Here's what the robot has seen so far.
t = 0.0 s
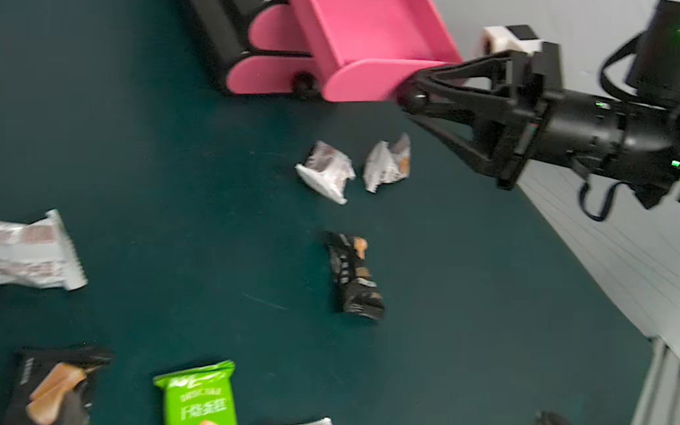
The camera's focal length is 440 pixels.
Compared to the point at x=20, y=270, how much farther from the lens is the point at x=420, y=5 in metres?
0.183
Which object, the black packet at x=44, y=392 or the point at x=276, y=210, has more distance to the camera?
point at x=276, y=210
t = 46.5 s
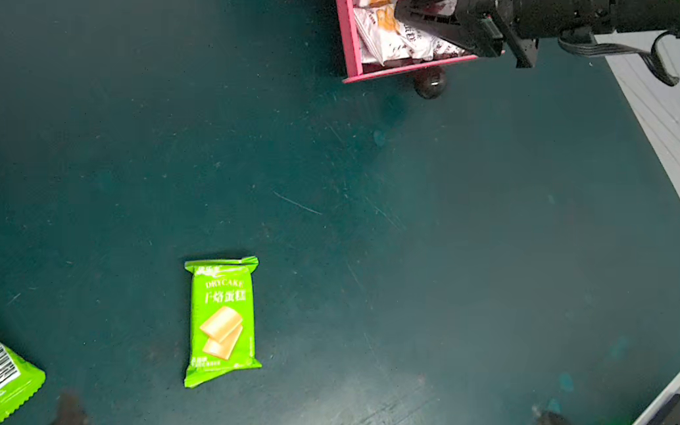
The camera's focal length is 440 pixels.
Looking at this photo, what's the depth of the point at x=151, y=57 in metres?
0.338
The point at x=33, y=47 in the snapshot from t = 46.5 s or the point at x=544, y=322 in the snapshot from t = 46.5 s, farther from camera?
point at x=544, y=322 in the snapshot from t = 46.5 s
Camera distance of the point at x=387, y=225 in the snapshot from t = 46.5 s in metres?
0.395
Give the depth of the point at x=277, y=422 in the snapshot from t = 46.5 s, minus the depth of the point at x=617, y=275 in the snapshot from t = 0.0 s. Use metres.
-0.341
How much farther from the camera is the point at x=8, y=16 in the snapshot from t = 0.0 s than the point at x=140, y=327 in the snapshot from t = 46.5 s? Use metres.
0.056
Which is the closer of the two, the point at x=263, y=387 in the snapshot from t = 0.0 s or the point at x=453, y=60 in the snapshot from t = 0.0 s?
point at x=263, y=387 in the snapshot from t = 0.0 s
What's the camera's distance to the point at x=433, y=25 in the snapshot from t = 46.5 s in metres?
0.323
